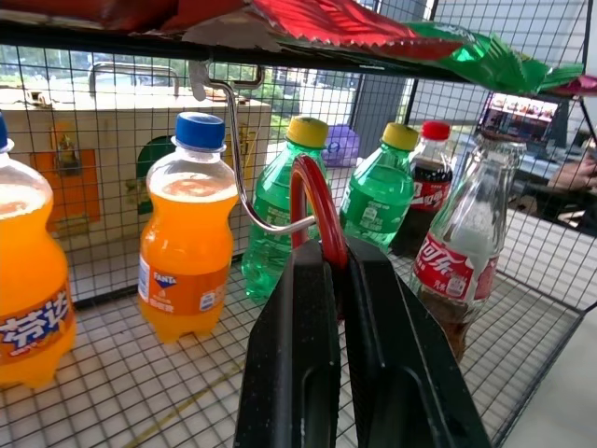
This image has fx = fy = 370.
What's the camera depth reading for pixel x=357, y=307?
6.8 centimetres.
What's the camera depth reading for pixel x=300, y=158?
9.6 centimetres.
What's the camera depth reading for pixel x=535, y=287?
42.6 centimetres.
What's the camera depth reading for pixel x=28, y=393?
21.3 centimetres.
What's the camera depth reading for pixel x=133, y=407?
21.6 centimetres.
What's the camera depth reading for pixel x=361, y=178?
33.1 centimetres.
